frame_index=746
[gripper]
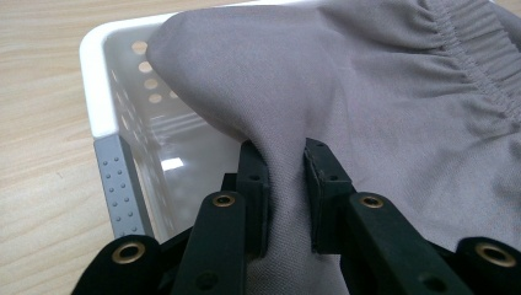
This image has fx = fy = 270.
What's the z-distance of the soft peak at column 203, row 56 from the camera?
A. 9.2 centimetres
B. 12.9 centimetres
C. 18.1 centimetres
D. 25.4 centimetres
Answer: A.
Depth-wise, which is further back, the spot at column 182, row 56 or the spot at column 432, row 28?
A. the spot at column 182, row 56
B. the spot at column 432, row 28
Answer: B.
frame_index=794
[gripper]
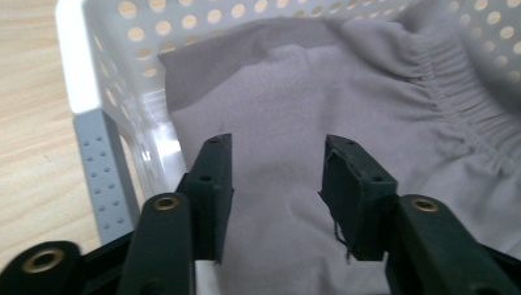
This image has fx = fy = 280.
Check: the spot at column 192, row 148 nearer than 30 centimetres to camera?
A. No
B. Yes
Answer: B.
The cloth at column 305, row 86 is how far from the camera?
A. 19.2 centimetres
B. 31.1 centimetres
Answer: A.
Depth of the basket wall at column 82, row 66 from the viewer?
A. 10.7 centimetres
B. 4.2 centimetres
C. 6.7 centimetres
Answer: A.
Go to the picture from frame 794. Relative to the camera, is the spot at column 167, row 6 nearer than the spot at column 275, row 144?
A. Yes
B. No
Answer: A.
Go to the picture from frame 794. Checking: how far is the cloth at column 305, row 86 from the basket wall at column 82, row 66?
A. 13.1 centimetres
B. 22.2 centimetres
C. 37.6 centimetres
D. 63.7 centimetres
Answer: A.
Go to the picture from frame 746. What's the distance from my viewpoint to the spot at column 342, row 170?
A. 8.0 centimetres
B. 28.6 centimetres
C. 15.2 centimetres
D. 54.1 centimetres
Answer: A.
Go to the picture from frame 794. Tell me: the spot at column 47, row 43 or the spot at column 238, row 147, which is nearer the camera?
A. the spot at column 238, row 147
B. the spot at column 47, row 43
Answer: A.
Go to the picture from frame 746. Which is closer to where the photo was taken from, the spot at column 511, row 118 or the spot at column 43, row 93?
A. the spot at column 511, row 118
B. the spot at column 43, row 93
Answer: A.
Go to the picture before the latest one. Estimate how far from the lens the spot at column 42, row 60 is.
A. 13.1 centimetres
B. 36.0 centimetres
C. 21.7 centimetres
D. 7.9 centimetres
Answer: C.
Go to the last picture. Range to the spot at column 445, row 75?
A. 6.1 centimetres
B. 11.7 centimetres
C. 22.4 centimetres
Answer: C.
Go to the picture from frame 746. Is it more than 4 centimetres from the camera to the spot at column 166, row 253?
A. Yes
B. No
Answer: A.
